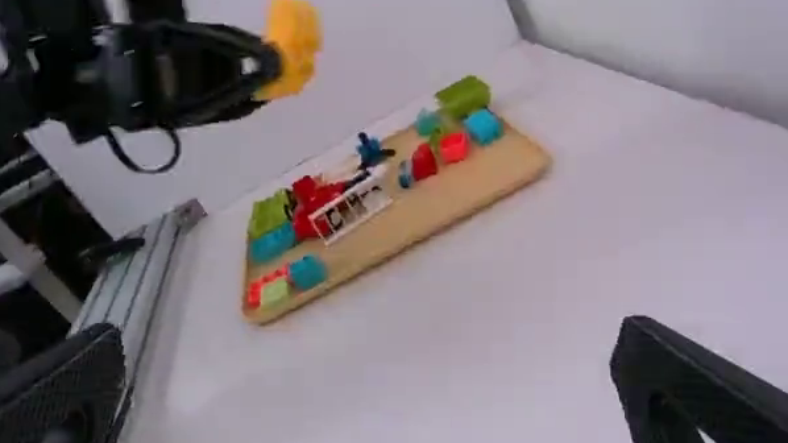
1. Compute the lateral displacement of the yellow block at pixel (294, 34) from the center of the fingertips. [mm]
47mm to the left
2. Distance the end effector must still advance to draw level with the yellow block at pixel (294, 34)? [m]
0.247m
